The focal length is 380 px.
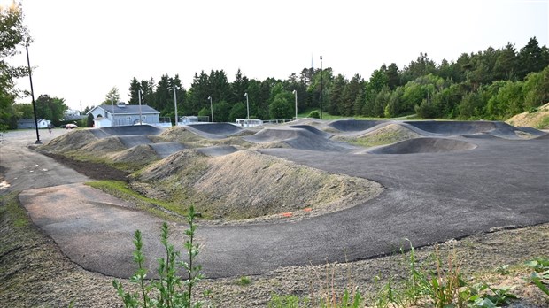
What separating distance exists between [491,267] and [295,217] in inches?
180

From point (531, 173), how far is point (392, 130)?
69.0 feet

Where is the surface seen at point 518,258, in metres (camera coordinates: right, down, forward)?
(4.02, 1.73, 6.22)

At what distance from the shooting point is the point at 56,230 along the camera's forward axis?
9.35 metres

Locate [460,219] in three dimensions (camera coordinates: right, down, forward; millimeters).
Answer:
(4155, 1458, 8445)

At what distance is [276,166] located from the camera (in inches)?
627

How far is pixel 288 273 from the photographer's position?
6148 mm

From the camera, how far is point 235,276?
20.4 feet

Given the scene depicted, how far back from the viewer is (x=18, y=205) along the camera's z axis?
1232cm

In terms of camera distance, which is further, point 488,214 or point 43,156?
point 43,156

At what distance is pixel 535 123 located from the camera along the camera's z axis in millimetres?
38156

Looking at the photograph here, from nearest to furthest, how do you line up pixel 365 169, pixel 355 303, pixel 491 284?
pixel 355 303
pixel 491 284
pixel 365 169

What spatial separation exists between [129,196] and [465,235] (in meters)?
11.7

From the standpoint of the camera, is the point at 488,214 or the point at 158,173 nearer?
the point at 488,214

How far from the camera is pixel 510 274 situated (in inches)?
192

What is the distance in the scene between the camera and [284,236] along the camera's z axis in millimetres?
7965

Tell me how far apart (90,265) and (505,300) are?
6.65 m

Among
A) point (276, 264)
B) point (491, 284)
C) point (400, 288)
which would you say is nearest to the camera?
point (491, 284)

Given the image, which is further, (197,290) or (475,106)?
(475,106)

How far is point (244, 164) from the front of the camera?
57.4 feet

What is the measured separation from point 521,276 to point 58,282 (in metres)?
6.90

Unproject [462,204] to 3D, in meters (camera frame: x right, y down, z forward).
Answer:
(4.75, 1.28, 9.52)

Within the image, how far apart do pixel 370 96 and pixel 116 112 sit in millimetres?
47500
